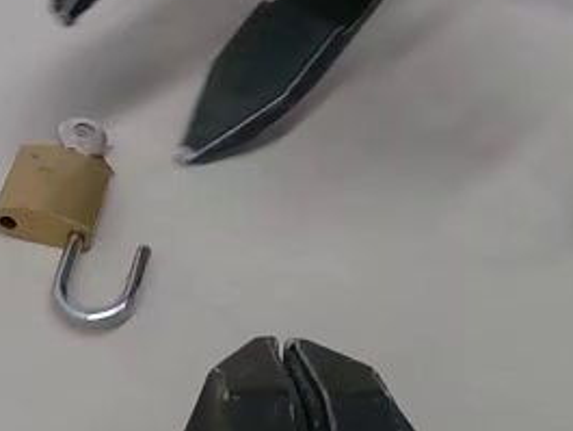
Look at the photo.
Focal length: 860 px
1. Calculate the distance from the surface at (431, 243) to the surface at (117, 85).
Around 0.09 m.
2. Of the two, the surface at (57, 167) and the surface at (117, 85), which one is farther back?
The surface at (117, 85) lies farther out.
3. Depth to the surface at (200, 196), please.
Somewhere near 0.21 m.
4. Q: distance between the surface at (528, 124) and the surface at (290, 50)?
Close to 0.08 m.
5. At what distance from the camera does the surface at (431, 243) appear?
Its depth is about 0.22 m.
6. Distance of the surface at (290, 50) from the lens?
It's 0.23 m away.
